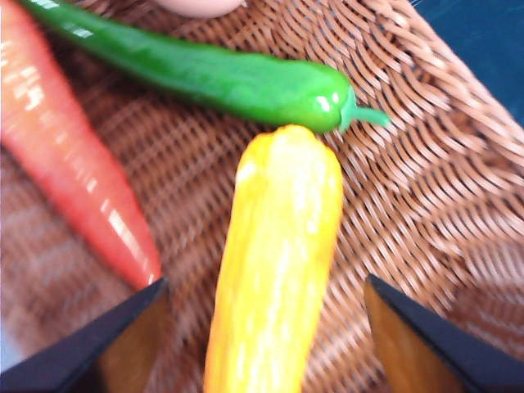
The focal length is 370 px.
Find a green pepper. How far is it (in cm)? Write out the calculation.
Location: (229, 77)
Endpoints: (65, 38), (389, 117)
Span in the image = √((389 - 65)² + (117 - 38)²) = 333 px
Physical span ≈ 15.4 cm
Distance from the camera = focal length × physical span / span in the image = 370 × 15.4 / 333 = 17.1 cm
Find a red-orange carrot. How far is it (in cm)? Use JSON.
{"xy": [74, 164], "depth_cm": 16.4}
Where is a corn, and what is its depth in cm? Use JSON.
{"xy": [278, 262], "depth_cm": 14.4}
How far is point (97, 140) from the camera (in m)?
0.173
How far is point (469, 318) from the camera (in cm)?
17.6
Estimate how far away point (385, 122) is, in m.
0.165
